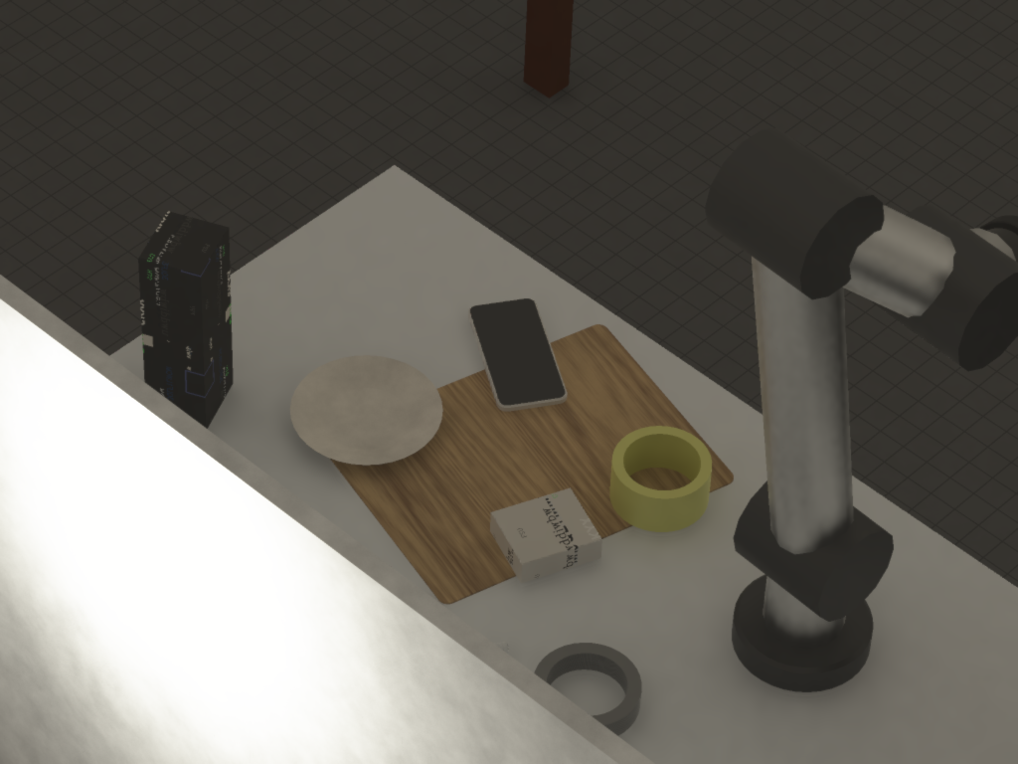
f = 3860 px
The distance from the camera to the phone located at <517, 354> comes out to 3.90m.
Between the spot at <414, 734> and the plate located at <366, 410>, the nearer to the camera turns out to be the spot at <414, 734>.
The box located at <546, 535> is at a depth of 3.71m.
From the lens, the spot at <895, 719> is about 3.60m away.
